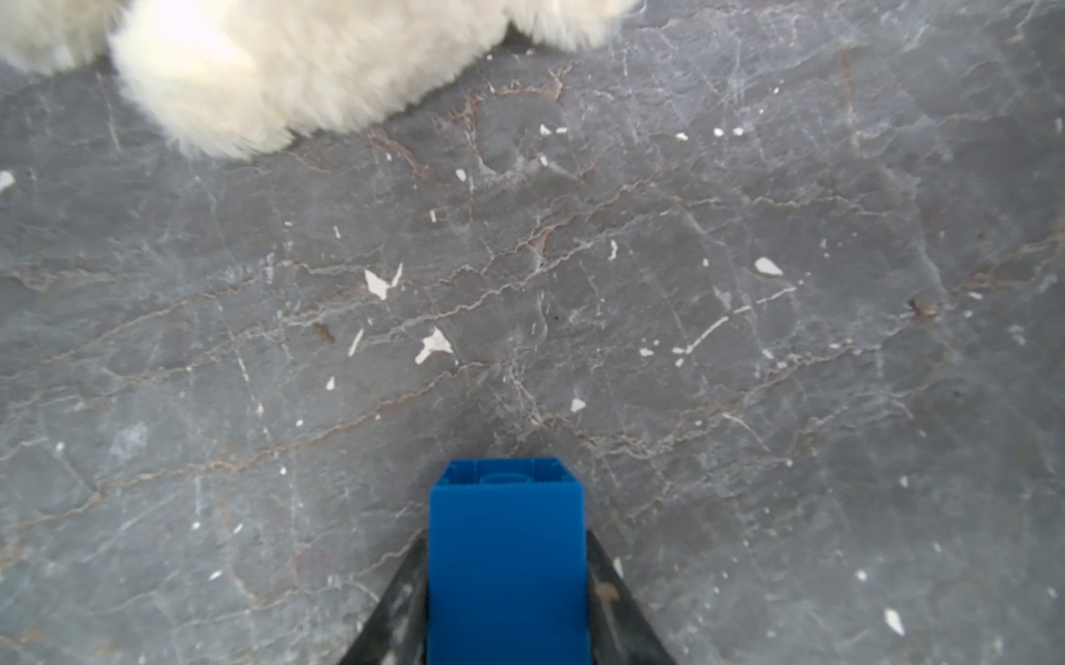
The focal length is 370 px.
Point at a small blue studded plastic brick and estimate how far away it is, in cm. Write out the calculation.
Pixel: (508, 555)
Opposite edges: (429, 561), (586, 561)
Apparent span = 586 - 429 = 157 px
Physical span ~ 3.1 cm
Depth = focal length * physical span / apparent span = 370 * 3.1 / 157 = 7.3 cm
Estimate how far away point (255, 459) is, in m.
0.10
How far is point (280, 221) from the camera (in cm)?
11.2
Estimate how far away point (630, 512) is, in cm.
10.9
